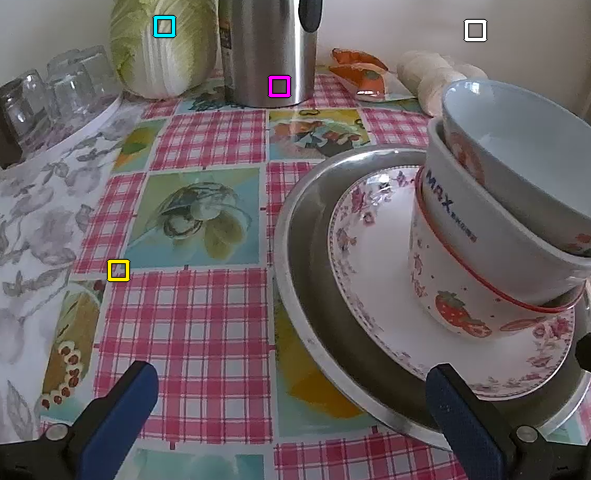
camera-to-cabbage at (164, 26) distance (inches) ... 11.8
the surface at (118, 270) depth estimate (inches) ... 8.9
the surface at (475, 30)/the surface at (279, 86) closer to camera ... surface at (279, 86)
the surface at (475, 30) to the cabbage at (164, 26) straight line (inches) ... 21.8
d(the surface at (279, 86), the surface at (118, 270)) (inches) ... 11.3
